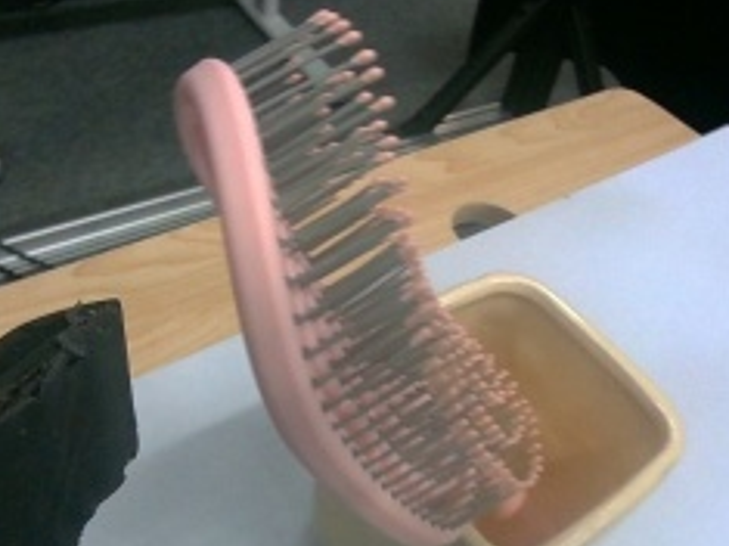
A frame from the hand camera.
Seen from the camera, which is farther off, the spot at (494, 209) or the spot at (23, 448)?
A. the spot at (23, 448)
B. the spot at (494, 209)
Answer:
B
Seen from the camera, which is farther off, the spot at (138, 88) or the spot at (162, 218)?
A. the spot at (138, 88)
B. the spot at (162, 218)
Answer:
A
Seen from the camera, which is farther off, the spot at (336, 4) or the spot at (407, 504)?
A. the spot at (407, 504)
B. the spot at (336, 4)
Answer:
B
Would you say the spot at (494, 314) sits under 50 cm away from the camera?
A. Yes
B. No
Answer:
A
